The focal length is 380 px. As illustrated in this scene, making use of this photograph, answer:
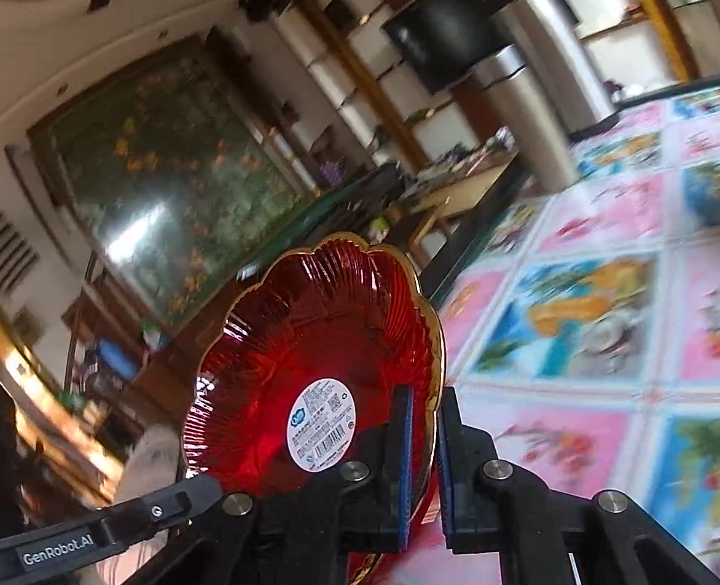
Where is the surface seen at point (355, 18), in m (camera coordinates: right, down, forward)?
(-0.128, -2.164, 2.427)

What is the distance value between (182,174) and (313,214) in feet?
4.86

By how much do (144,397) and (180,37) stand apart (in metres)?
3.21

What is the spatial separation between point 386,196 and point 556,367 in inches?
73.36

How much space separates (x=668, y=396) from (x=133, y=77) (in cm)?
375.7

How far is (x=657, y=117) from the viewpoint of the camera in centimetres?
38.4

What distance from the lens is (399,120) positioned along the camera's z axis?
2.88m

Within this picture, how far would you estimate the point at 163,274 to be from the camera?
8.774 feet

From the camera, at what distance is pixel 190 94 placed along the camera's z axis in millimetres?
2850

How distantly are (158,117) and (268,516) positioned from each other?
3490 millimetres

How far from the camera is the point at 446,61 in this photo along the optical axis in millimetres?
2216

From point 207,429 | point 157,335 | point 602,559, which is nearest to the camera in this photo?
point 602,559

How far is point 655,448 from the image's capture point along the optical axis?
12.6 cm

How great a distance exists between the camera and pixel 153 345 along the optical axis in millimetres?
2464

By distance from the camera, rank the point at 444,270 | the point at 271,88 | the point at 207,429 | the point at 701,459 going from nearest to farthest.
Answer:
the point at 701,459 < the point at 207,429 < the point at 444,270 < the point at 271,88

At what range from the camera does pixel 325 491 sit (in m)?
0.07

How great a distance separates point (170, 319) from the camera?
2.67 m

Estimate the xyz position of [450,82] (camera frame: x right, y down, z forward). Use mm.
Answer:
(585, -1496, 2324)

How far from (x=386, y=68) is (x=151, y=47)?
215.3 cm

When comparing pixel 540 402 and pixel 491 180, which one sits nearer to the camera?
pixel 540 402

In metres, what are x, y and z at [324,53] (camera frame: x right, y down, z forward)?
(-0.379, -2.016, 2.753)

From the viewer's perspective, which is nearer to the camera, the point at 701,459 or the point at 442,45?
the point at 701,459

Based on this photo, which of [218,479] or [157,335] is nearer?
[218,479]
